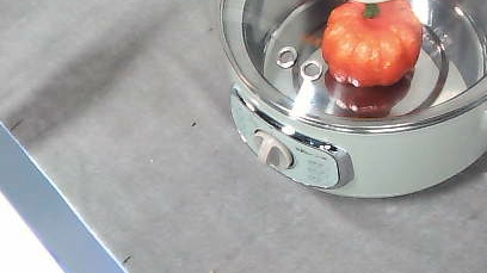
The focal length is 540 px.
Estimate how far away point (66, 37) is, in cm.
66.0
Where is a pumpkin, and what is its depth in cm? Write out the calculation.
Pixel: (373, 42)
Edge pixels: (320, 46), (421, 41)
Span in the image = √((421 - 320)² + (46 - 41)²) = 101 px
True span ≈ 8.1 cm
Distance from the camera = focal length · true span / span in the image = 540 · 8.1 / 101 = 43.3 cm
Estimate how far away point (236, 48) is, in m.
0.438
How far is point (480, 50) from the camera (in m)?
0.464
